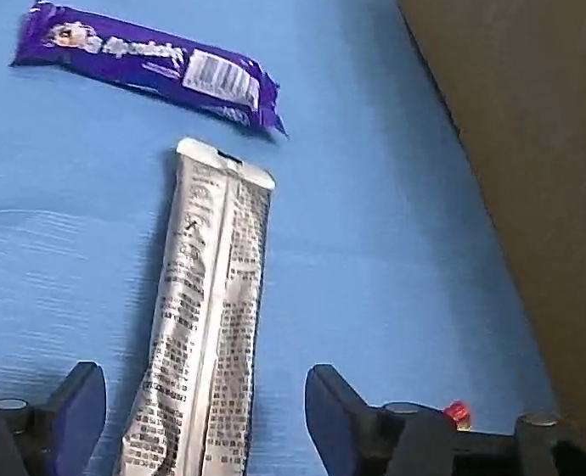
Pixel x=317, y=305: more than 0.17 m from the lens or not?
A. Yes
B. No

A

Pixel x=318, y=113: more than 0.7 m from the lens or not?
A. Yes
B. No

B

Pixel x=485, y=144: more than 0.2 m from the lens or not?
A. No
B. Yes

B

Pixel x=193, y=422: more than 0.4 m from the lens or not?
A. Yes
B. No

B

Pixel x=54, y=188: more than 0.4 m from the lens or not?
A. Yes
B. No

B

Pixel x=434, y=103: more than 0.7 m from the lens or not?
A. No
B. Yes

A

